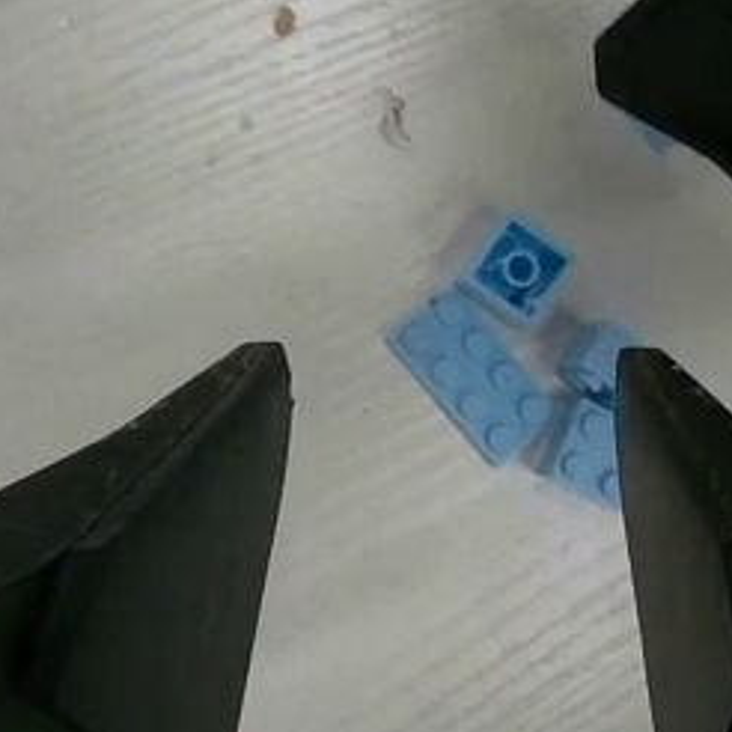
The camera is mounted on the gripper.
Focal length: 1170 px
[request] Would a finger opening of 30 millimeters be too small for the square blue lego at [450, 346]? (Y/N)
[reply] N.
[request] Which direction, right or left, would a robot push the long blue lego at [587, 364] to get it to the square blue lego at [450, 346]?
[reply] Left.
